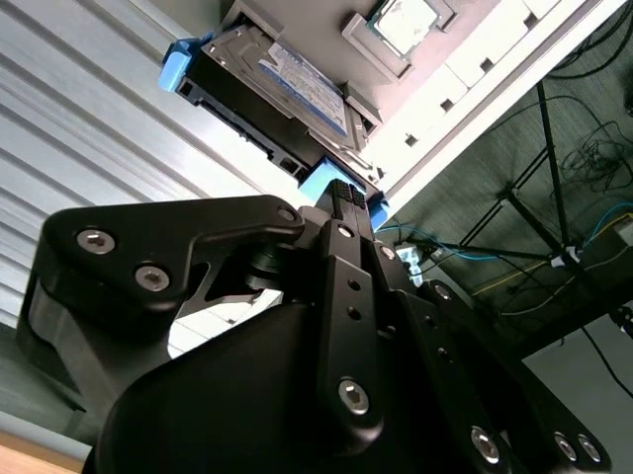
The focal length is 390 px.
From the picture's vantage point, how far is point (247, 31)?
0.225 metres

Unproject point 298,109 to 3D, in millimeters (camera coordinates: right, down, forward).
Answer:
(-8, -59, 184)

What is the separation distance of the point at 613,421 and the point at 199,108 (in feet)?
4.828

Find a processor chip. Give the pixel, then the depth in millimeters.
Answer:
[406,24], 271 millimeters

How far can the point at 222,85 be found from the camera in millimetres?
164

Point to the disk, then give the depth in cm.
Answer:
(282, 83), 19.6 cm

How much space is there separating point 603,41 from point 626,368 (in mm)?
994

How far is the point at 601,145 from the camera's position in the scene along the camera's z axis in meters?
1.194

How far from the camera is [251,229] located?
102 mm

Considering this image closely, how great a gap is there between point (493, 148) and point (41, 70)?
1183 mm

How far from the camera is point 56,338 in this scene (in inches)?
3.02

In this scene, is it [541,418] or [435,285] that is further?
[435,285]

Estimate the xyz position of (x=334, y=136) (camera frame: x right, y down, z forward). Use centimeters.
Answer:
(1.0, -4.9, 19.5)

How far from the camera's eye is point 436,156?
34.1cm

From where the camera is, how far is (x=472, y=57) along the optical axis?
0.987ft

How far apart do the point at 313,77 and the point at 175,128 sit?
0.138 metres

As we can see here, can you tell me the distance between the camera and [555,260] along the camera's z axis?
993 mm

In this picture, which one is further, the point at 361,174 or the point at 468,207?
the point at 468,207

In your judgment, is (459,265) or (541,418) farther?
(459,265)
